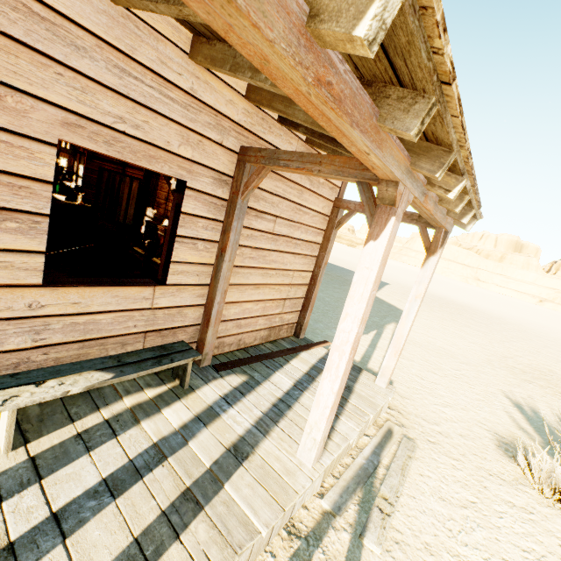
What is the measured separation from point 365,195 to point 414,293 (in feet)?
8.33

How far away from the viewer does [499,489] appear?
3678 mm

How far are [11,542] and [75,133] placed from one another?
262 cm

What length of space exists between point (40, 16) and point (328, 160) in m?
2.18

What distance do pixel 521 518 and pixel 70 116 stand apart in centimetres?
606

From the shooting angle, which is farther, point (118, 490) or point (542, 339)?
point (542, 339)

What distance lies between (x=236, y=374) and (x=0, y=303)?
2507 millimetres

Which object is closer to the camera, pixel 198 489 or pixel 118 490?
pixel 118 490

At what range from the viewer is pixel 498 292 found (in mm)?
75375

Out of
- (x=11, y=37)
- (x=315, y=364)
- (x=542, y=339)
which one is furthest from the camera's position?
(x=542, y=339)

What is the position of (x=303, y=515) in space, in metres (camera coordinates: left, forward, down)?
(-0.22, 2.62, 2.20)

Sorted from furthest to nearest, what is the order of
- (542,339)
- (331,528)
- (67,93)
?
(542,339) → (331,528) → (67,93)

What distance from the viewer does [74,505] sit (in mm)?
1825

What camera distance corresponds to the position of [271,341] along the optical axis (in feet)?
16.8

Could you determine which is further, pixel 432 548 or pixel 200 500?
pixel 432 548

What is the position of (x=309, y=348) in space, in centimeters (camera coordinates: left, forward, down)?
(-55, 524, 127)

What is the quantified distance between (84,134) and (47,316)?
1499 millimetres

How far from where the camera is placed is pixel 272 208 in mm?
3980

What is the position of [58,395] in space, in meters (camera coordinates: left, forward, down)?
(1.67, 2.10, 0.86)

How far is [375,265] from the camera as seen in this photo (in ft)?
7.46

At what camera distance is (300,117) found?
2.61 m

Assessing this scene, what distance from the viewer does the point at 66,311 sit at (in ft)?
8.03

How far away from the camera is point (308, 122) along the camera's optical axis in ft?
8.38
